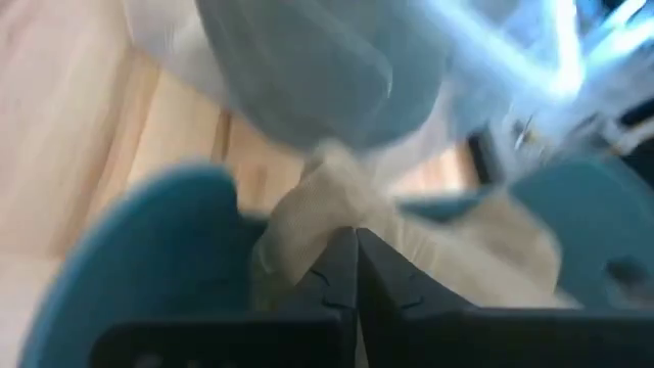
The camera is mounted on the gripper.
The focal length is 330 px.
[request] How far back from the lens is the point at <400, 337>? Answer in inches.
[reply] 2.4
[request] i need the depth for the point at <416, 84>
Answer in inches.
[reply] 6.4
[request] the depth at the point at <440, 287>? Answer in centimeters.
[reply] 6.7
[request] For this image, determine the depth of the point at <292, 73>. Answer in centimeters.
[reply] 18.7
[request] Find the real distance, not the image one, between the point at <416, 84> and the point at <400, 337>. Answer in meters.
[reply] 0.133
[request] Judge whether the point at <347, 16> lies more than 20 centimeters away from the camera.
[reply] Nope.
